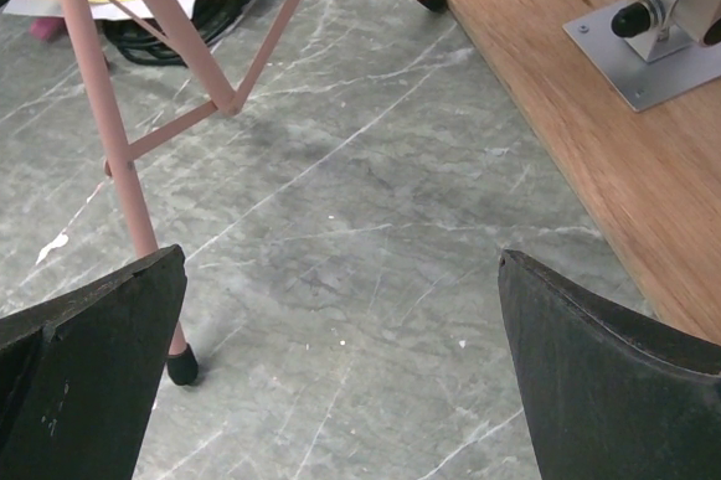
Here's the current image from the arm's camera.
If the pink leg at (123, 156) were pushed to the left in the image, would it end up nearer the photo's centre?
no
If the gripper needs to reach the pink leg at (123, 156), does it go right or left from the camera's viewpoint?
left
